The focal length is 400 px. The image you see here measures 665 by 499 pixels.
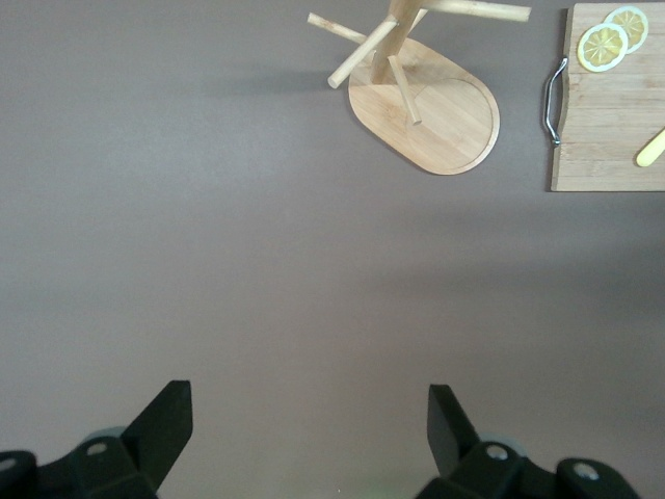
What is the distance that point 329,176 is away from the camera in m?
0.572

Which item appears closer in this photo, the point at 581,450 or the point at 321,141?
the point at 321,141

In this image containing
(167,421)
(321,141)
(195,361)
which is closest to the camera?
(167,421)

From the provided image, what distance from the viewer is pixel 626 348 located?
2.019ft

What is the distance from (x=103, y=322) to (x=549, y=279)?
0.678 m

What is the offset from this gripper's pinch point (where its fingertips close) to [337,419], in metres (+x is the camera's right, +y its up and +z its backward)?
(0.012, -0.202, -0.477)

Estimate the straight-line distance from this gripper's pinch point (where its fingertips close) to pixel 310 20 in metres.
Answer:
0.384

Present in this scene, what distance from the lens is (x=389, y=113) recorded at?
549 millimetres

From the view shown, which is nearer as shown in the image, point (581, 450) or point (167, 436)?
point (167, 436)

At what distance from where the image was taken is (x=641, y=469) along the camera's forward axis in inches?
25.72

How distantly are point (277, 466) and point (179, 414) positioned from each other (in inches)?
23.42

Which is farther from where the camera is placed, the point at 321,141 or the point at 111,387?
the point at 111,387

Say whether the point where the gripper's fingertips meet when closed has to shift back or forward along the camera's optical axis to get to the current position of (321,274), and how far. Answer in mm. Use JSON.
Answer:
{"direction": "forward", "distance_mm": 434}

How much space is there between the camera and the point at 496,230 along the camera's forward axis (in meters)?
0.584

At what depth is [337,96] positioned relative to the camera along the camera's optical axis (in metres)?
0.553

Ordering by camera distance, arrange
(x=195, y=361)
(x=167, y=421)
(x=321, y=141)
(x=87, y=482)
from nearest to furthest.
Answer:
(x=87, y=482) → (x=167, y=421) → (x=321, y=141) → (x=195, y=361)

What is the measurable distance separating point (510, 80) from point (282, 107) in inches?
12.42

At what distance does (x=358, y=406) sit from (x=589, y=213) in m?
0.451

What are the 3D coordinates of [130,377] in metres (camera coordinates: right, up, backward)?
(-0.324, -0.195, -0.631)

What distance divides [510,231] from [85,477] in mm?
587

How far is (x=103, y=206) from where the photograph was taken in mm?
582

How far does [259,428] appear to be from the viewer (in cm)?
64.5

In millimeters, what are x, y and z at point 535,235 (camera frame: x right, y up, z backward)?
(291, 27, -585)

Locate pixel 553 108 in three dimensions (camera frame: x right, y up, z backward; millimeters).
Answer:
(300, 200, -551)

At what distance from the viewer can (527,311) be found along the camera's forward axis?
606 millimetres

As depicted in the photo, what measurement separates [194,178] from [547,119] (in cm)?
50.0

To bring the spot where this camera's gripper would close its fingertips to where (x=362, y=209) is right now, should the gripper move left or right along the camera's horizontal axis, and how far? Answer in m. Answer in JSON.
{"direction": "right", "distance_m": 0.048}
